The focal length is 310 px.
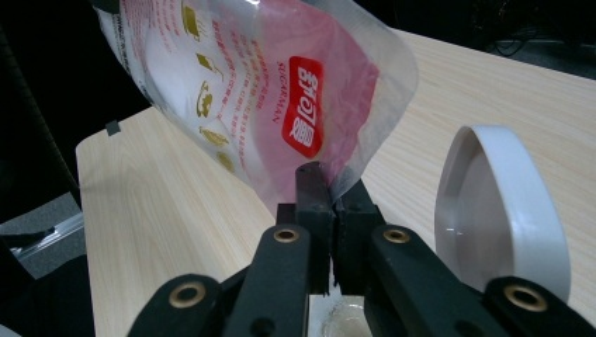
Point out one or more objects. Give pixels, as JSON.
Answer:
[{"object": "thin film", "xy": [267, 90]}]

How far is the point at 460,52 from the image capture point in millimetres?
473

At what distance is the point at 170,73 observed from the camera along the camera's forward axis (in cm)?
16.2

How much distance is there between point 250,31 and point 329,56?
3.2cm

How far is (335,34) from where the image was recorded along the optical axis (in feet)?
0.282

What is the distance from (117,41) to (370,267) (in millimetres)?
186

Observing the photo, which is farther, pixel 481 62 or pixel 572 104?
pixel 481 62

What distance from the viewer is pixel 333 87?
9.2cm

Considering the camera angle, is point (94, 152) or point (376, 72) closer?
point (376, 72)

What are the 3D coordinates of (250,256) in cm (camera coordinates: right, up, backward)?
(-4.5, -8.5, -29.4)

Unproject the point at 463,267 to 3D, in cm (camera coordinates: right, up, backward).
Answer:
(7.6, -4.6, -13.9)

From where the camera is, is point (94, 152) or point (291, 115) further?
point (94, 152)

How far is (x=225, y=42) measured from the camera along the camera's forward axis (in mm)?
120

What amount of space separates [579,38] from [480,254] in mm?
1863

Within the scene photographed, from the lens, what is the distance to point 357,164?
0.087 m

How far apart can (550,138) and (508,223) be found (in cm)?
32.5

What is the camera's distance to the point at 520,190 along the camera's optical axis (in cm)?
8.3

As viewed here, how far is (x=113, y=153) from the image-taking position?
47.5cm
